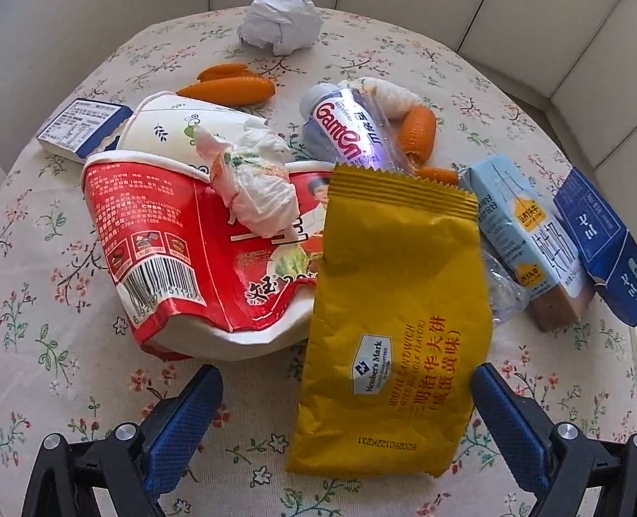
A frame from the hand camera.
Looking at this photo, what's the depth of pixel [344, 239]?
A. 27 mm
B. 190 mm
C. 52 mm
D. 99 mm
D
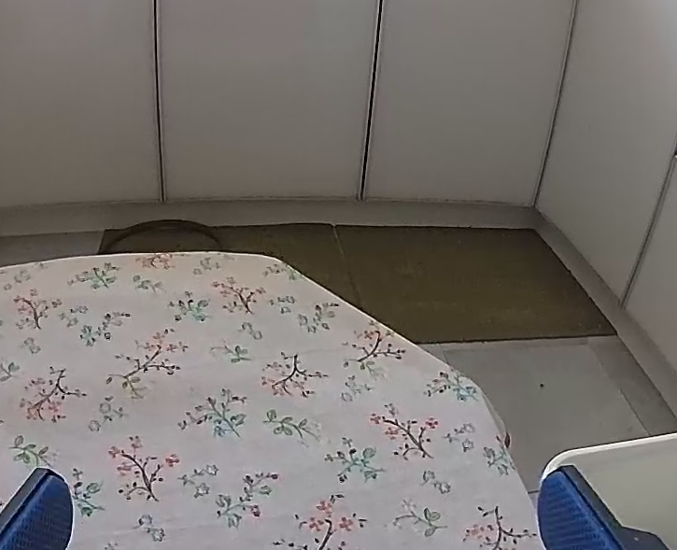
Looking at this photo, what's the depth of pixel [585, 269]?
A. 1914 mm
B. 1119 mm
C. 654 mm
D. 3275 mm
B
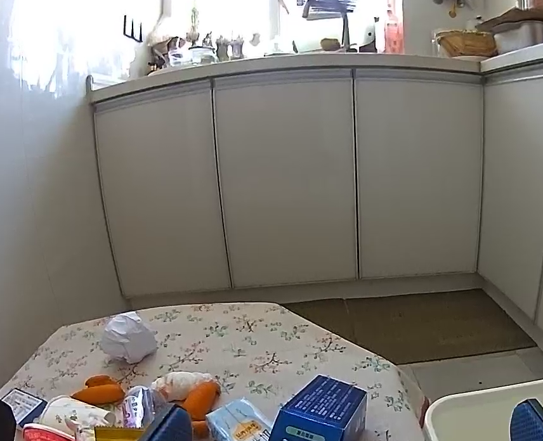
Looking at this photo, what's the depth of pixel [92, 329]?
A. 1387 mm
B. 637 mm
B
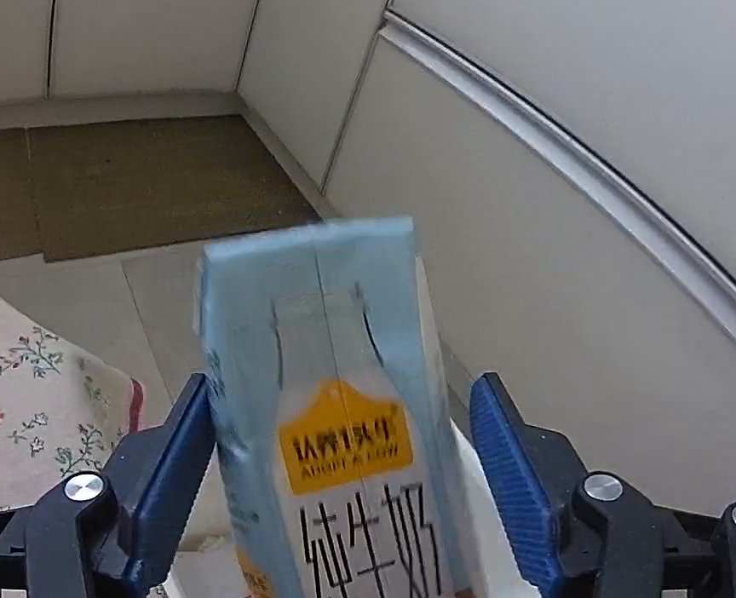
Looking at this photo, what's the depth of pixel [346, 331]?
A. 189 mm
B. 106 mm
B
